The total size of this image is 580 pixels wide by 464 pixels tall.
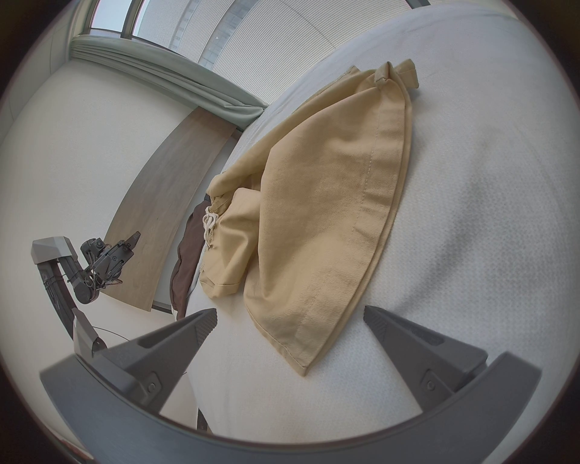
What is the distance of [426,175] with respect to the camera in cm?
7.0

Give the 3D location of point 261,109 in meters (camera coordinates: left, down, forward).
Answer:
(0.199, -0.930, 0.987)

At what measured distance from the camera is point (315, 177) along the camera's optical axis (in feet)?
0.369

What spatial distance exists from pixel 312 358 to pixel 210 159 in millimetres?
1246

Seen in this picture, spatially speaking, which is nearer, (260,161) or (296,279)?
(296,279)

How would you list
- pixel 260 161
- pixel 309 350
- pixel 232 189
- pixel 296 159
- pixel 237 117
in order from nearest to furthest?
pixel 309 350
pixel 296 159
pixel 260 161
pixel 232 189
pixel 237 117

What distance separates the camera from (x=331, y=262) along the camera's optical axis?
0.316 ft

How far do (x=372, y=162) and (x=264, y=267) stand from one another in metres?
0.112

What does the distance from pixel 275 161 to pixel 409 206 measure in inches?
3.86

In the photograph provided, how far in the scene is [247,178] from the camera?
23.8 centimetres

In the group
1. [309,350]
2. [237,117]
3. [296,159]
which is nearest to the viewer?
[309,350]

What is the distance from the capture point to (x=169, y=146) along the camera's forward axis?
82.8 cm

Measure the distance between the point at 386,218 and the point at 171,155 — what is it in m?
1.237

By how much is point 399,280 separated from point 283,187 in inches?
3.82

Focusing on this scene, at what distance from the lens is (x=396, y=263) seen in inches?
2.76

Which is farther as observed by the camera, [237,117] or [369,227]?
[237,117]

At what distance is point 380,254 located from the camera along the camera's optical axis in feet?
0.257

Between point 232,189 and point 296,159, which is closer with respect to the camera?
point 296,159

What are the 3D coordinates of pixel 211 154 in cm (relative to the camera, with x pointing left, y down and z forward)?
(56.8, -57.8, 101.3)

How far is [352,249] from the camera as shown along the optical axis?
91 mm

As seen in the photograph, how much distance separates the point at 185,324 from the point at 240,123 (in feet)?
4.660

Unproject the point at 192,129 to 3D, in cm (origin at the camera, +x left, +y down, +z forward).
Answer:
(72.2, -78.0, 93.5)

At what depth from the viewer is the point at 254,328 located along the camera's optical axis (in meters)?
0.132
